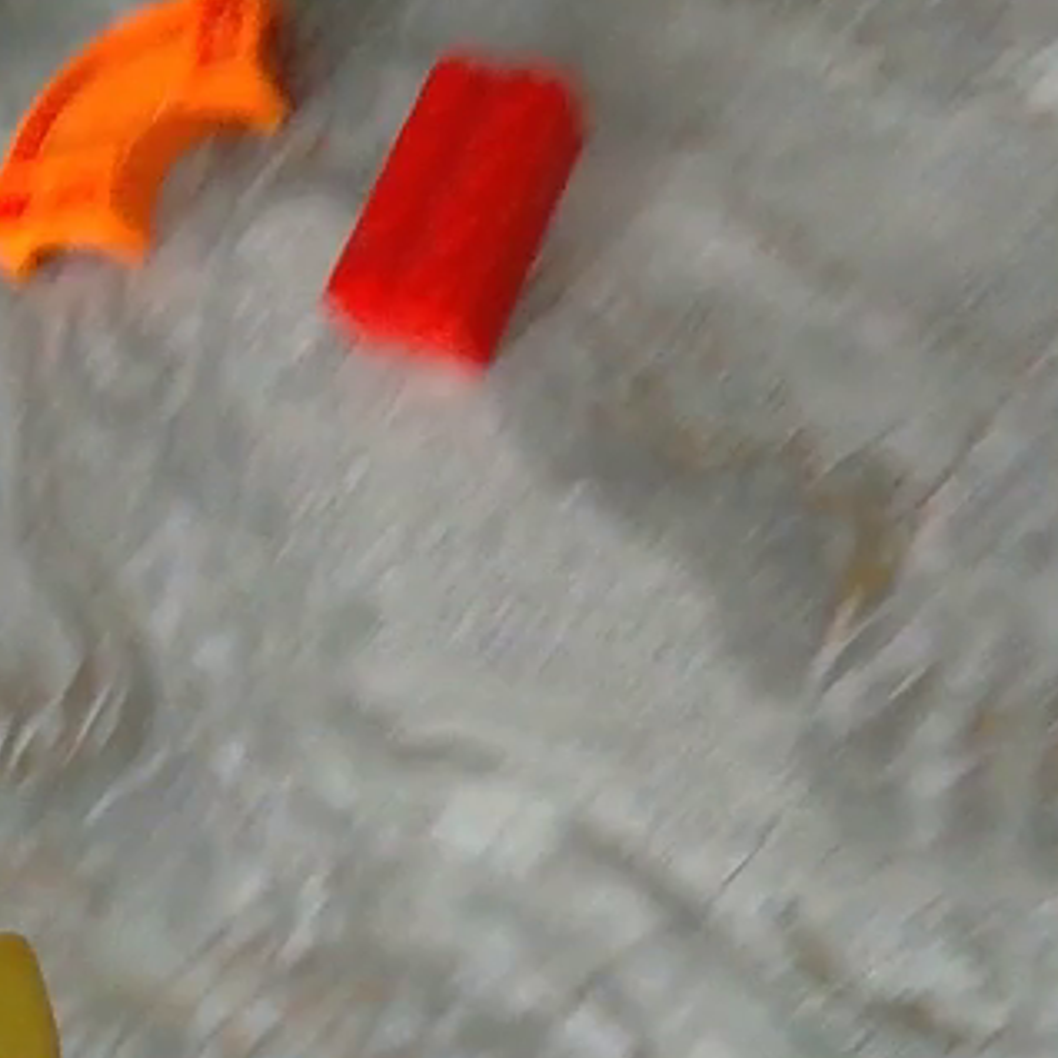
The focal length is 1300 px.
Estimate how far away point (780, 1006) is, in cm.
22.1
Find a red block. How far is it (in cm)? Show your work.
Pixel: (457, 214)
Edges: (400, 346), (517, 67)
Apparent size = √((517 − 400)² + (346 − 67)²) = 303 px
Actual size ≈ 6.3 cm
Depth = focal length × actual size ÷ apparent size = 1300 × 6.3 ÷ 303 = 27.0 cm
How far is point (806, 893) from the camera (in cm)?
22.7
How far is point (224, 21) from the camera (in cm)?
29.5
